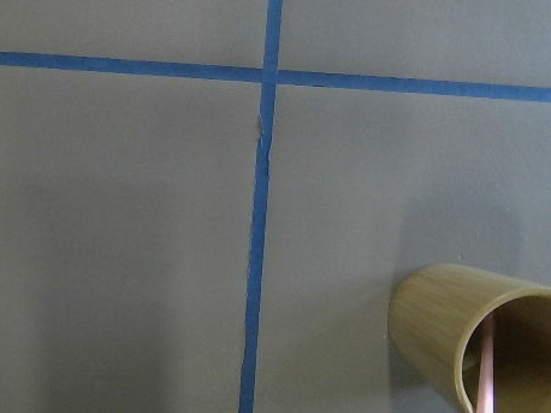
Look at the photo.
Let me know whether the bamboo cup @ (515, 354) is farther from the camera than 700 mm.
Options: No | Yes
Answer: No
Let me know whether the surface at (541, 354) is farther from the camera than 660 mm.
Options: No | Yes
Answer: No
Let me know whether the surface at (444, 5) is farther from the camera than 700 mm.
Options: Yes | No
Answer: No
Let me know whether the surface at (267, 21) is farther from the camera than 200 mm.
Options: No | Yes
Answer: Yes
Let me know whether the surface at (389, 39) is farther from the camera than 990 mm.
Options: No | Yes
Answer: No
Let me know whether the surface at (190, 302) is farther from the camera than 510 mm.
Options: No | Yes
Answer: No
